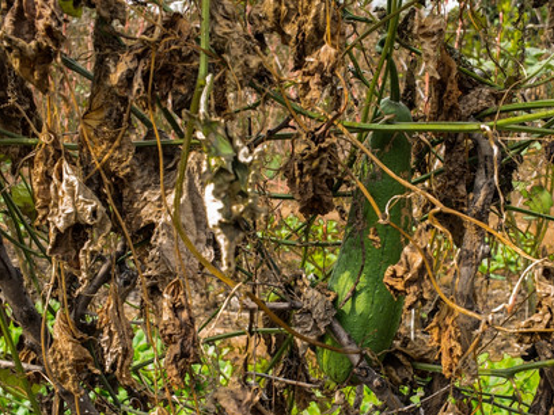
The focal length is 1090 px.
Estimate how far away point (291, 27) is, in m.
1.195
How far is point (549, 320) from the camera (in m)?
1.273
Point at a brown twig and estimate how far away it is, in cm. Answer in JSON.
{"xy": [401, 408], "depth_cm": 136.8}
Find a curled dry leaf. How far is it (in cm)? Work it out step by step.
Pixel: (169, 235)
Edge pixels: (174, 275), (190, 155)
Size in the image = sqrt((190 - 174)^2 + (275 - 155)^2) = 121 px
Physical size ≈ 14.0 cm
Depth = focal length * physical size / size in the image = 1090 * 14.0 / 121 = 126.1 cm
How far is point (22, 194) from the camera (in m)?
1.587
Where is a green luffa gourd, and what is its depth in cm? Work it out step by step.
Pixel: (372, 251)
Edge pixels: (345, 379), (397, 102)
Size in the image = sqrt((397 - 345)^2 + (379 - 102)^2) = 282 px
Physical size ≈ 36.1 cm
Depth = focal length * physical size / size in the image = 1090 * 36.1 / 282 = 139.5 cm
